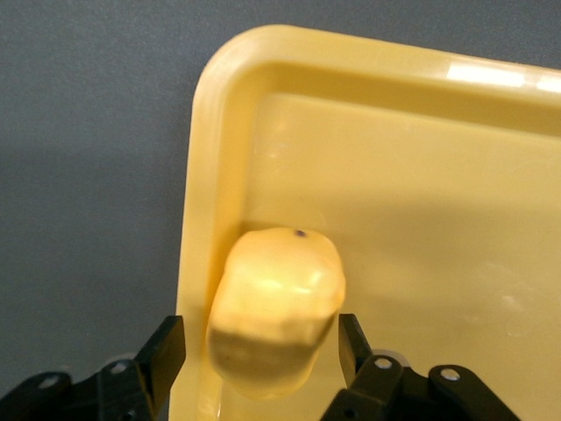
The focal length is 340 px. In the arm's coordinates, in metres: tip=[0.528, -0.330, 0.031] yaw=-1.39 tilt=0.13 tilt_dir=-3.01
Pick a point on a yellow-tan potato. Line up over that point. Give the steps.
Yellow-tan potato: at (276, 307)
Going straight down, the gripper lands at: (261, 342)
Error right in the image ≈ 0.008 m
Error up in the image ≈ 0.022 m
Image right, in the arm's axes = (cos(yaw), sin(yaw)) = (cos(-1.39), sin(-1.39)) = (0.180, -0.984)
Image up, in the arm's axes = (-sin(yaw), cos(yaw)) = (0.984, 0.180)
Move = error right · image right + error up · image up = 0.008 · (0.180, -0.984) + 0.022 · (0.984, 0.180) = (0.023, -0.004) m
Target = tip + move = (0.528, -0.330) + (0.023, -0.004) = (0.551, -0.334) m
Length of the move = √(0.023² + (-0.004)²) = 0.023 m
Already lined up (within 0.02 m)? 0.023 ≥ 0.02, so no
